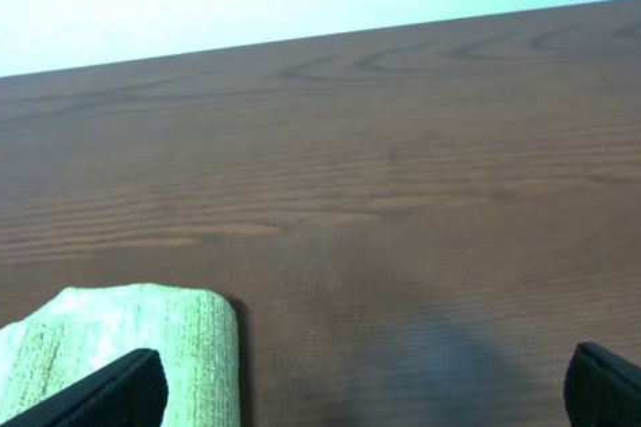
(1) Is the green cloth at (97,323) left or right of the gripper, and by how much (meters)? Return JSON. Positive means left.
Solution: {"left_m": 0.139}
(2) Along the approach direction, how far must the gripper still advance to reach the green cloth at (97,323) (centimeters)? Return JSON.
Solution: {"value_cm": 11.2}
